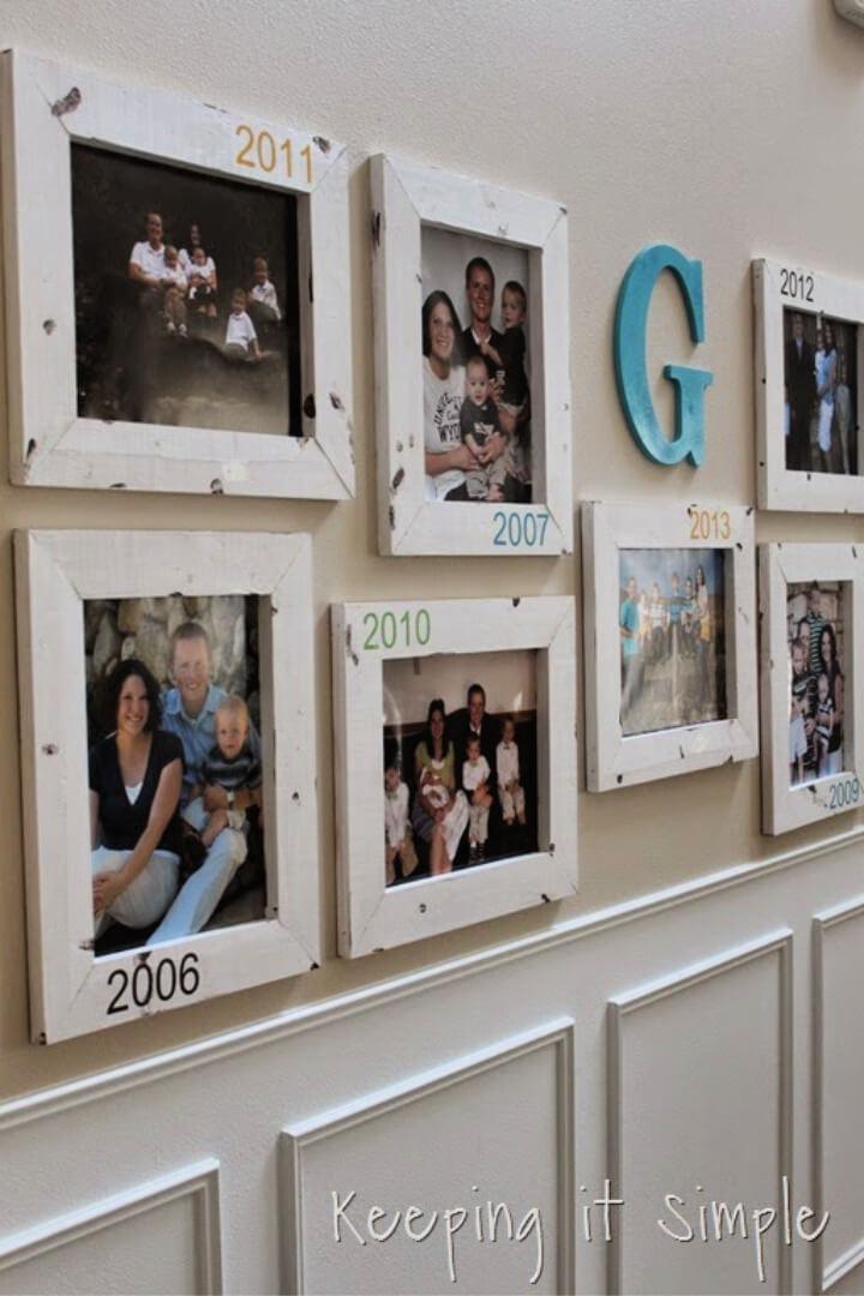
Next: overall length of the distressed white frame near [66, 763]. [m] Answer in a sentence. The longest measurement of the distressed white frame near [66, 763] is around 0.36 m.
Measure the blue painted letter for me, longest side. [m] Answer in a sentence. In the real world, the longest dimension of the blue painted letter is about 0.22 m.
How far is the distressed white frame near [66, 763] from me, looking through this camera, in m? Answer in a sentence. The distressed white frame near [66, 763] sits 1.54 m from the camera.
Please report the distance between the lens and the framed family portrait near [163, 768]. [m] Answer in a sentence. Along the camera's viewing axis, the framed family portrait near [163, 768] is 1.62 m out.
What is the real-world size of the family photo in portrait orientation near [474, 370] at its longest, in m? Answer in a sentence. The estimated length of the family photo in portrait orientation near [474, 370] is 0.23 m.
